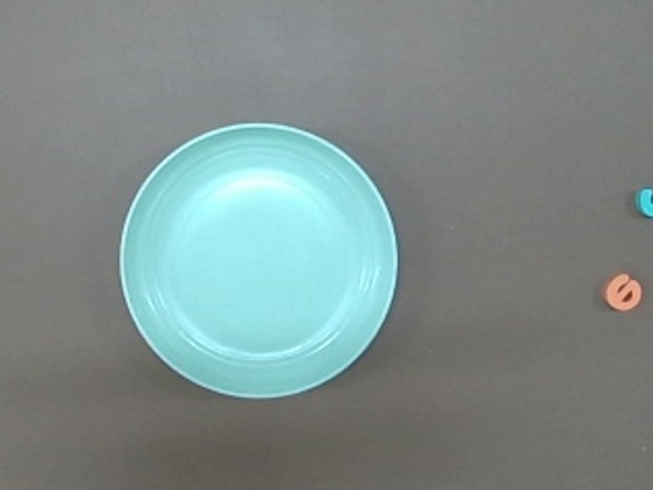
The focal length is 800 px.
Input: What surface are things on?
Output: They are on a plain, dark grey surface.
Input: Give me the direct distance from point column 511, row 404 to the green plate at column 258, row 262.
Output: roughly 8.6 inches
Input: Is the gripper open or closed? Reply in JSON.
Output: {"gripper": "not visible"}
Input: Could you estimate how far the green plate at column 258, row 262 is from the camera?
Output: roughly 23.0 inches
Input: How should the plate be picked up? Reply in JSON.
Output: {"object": "plate", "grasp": "pinch the rim", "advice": "grip gently and keep it level"}
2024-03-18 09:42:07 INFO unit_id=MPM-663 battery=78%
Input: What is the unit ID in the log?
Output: The unit ID is MPM-663.
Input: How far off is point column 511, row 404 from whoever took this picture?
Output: roughly 24.3 inches
